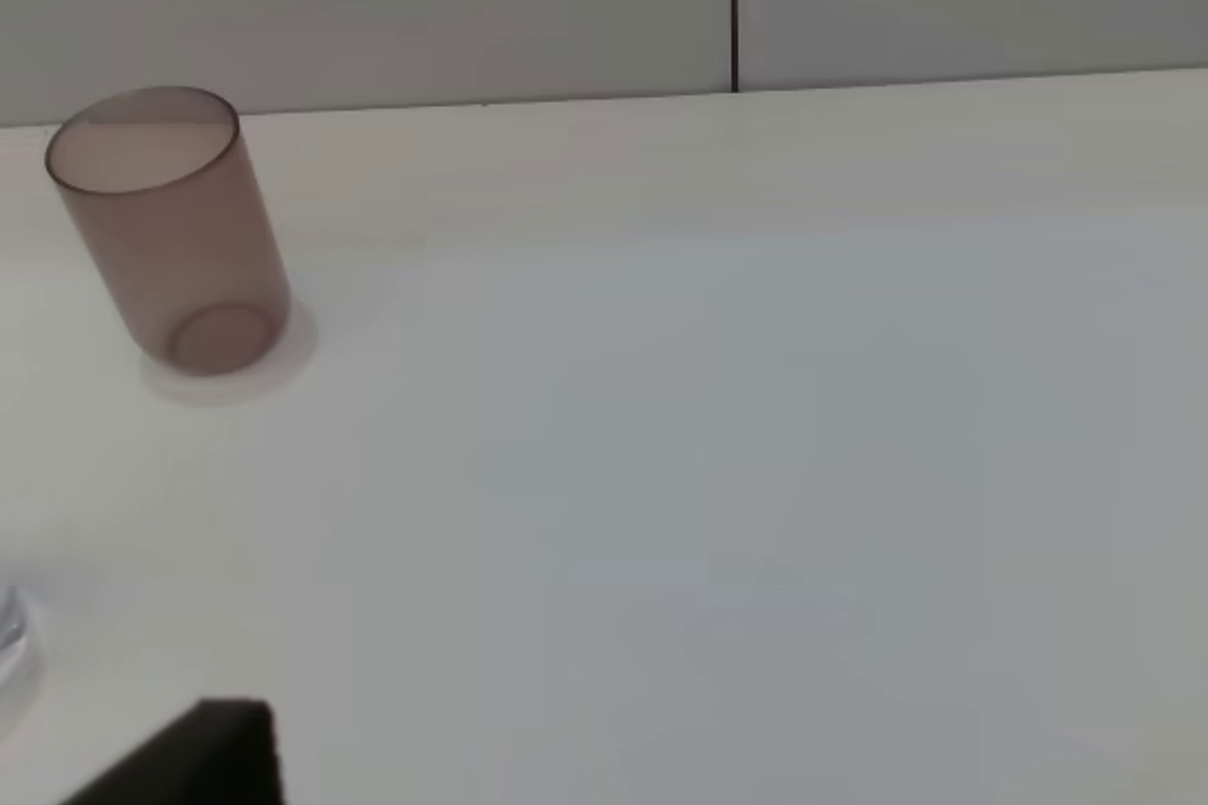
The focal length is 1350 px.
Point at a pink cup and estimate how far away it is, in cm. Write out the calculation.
Location: (169, 229)
Edge pixels: (118, 95), (252, 363)
Size in pixels = sqrt((252 - 118)^2 + (363 - 95)^2) = 300 px
Actual size: about 11.6 cm
Distance = focal length * actual size / size in pixels = 1350 * 11.6 / 300 = 52.2 cm
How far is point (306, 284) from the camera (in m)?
0.59
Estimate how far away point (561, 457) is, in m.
0.51
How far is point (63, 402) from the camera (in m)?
0.54
